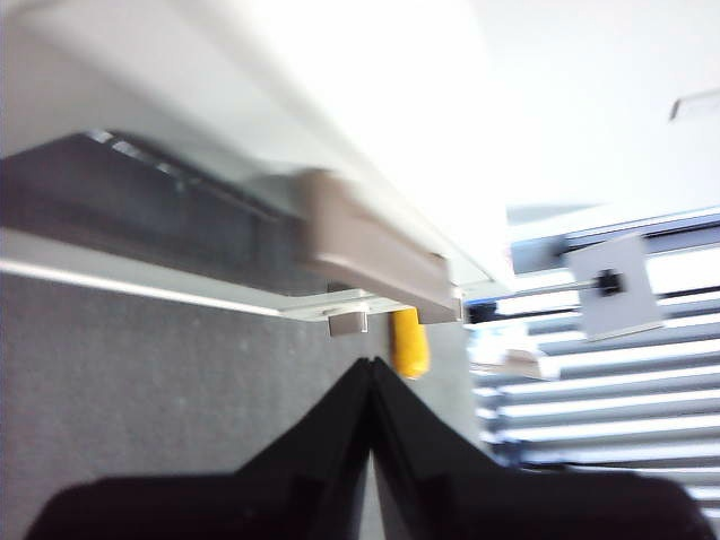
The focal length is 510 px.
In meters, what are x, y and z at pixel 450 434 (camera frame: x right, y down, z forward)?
(0.016, 0.029, 0.090)

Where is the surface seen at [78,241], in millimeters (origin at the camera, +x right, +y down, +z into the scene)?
(-115, -12, 213)

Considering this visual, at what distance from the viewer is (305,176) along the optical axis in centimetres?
14.9

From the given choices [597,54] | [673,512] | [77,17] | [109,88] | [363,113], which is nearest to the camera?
[673,512]

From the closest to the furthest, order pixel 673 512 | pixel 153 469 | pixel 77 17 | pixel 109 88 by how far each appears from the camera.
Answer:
pixel 673 512 < pixel 77 17 < pixel 109 88 < pixel 153 469

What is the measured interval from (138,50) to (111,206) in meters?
0.10

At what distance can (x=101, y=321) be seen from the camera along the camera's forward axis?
292mm

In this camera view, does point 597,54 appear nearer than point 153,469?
No

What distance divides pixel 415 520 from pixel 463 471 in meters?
0.01

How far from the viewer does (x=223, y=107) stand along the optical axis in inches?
4.45

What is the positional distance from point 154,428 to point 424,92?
0.826ft

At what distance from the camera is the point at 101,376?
0.941 ft

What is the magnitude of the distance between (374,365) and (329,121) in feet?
0.19

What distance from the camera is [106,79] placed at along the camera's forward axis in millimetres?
101

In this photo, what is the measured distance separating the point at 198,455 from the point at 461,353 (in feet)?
2.38

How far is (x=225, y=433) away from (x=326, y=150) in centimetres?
29.0

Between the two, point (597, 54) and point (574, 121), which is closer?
point (597, 54)

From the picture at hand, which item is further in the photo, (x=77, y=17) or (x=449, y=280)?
(x=449, y=280)

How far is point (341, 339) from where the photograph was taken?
557mm

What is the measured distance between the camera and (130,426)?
11.74 inches

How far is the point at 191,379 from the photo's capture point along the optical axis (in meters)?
0.35

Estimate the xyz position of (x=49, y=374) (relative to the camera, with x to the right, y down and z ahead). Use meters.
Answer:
(-0.156, 0.052, 0.261)

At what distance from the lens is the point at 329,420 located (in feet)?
0.31
